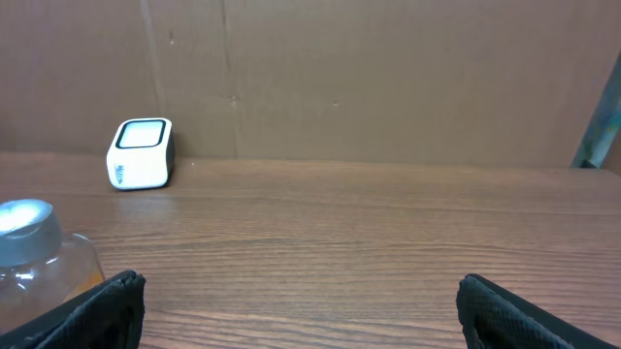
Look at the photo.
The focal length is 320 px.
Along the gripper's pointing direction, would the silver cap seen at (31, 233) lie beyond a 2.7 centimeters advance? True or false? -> True.
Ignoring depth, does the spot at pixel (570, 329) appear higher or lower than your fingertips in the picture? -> The spot at pixel (570, 329) is lower in the picture.
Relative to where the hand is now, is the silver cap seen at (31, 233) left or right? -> With respect to the fingers, the silver cap seen at (31, 233) is located on the left.
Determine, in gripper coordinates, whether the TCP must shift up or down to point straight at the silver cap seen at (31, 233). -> To aim directly at the silver cap seen at (31, 233), the end effector must shift, in its own frame, down.
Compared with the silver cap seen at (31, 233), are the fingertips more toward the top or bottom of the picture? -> The fingertips are closer to the bottom edge than the silver cap seen at (31, 233).
